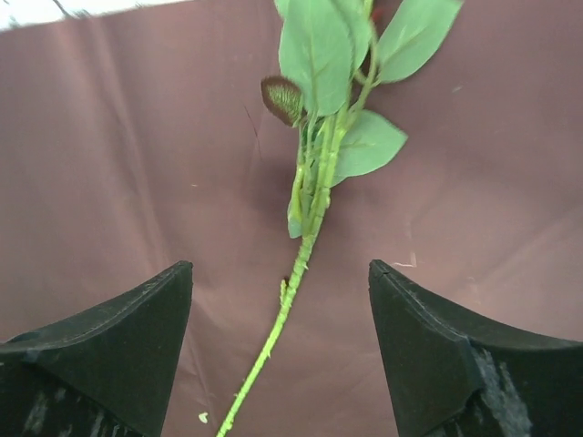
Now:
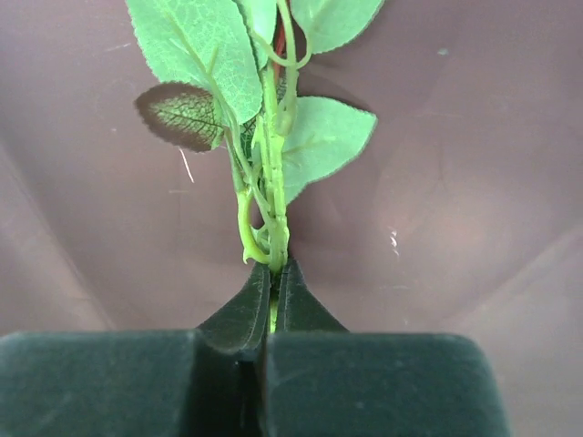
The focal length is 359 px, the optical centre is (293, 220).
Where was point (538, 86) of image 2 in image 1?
[524, 123]
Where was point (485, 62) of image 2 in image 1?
[488, 103]
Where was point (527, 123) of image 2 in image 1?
[515, 148]
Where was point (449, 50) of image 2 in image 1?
[465, 92]
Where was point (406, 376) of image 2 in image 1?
on the gripper
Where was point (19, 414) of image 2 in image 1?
on the gripper
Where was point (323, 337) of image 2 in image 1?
on the gripper
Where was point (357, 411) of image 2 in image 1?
on the gripper
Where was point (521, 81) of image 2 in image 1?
[512, 118]
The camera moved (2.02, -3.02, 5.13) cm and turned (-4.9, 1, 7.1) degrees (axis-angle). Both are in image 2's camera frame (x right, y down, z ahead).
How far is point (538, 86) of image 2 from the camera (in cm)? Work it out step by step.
In image 1: (524, 123)
Lens distortion: small
With the camera's turn undone = (524, 123) rotated by (4.9, -1, -7.1) degrees = (506, 62)
Shift in x = 506 - 538 = -32 px
Pixels from centre = 506 - 293 = 213 px
Depth = (focal length · move right - pixels from centre · move ahead) / shift = (359 · 2.02 - 213 · 5.13) / (-32) = (725.18 - 1092.69) / (-32) = -367.51 / (-32) = 11.5 cm
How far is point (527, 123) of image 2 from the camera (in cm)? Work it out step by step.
In image 1: (515, 148)
Lens distortion: small
With the camera's turn undone = (515, 148) rotated by (4.9, -1, -7.1) degrees = (499, 89)
Shift in y = 89 - 123 = -34 px
Pixels from centre = 89 - 220 = -131 px
Depth = (focal length · move down - pixels from centre · move ahead) / shift = (359 · (-3.02) - (-131) · 5.13) / (-34) = (-1084.18 - (-672.03)) / (-34) = -412.15 / (-34) = 12.1 cm
